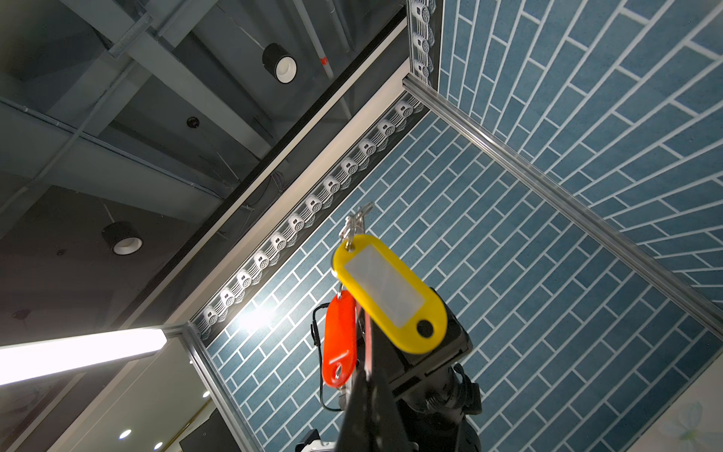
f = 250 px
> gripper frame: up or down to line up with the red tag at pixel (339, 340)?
down
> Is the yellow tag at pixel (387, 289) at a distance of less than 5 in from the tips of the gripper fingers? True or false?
true
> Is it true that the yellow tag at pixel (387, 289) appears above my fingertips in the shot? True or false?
true
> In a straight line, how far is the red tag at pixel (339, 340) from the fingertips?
about 75 mm
